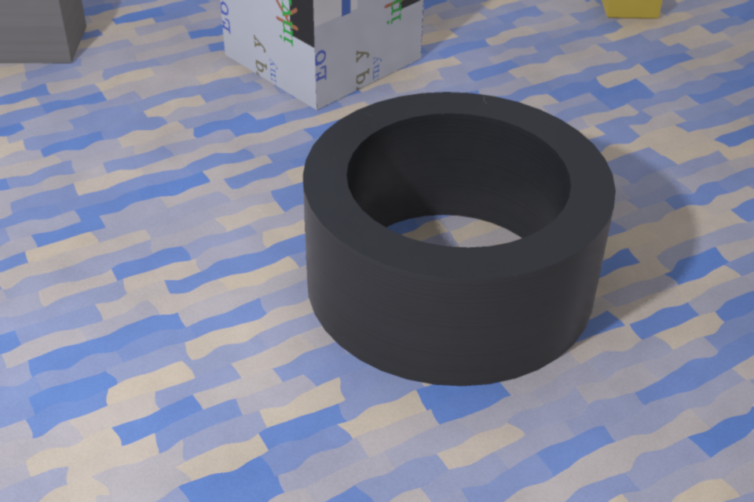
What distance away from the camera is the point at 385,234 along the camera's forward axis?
0.324m

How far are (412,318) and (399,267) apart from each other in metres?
0.020

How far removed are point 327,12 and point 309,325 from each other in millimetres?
150

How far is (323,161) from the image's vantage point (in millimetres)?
354

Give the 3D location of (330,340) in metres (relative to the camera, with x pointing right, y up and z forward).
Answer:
(-0.016, -0.031, 0.355)

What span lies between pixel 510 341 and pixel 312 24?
0.180 m

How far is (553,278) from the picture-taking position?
0.319m

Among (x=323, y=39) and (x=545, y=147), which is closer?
(x=545, y=147)

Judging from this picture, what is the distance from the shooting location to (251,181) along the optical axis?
0.424 m

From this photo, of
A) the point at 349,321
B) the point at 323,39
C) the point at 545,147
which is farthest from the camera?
the point at 323,39

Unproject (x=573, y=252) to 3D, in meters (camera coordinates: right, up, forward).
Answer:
(0.061, -0.001, 0.319)

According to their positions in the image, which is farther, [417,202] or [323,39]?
[323,39]

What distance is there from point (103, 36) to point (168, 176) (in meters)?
0.127

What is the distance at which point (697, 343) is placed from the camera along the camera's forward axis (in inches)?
14.05

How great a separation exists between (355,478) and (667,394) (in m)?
0.108

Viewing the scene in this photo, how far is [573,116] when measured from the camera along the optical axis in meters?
0.464

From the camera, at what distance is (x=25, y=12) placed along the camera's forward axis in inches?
18.68

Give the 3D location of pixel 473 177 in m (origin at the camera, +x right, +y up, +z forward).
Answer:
(0.037, 0.028, 0.395)

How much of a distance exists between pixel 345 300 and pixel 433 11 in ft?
0.822

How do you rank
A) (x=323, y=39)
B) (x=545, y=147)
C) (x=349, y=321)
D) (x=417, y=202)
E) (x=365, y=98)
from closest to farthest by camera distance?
(x=349, y=321), (x=545, y=147), (x=417, y=202), (x=323, y=39), (x=365, y=98)

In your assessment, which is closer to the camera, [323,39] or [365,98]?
[323,39]

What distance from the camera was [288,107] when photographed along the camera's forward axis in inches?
18.39

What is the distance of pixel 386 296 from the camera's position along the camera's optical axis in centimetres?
32.2
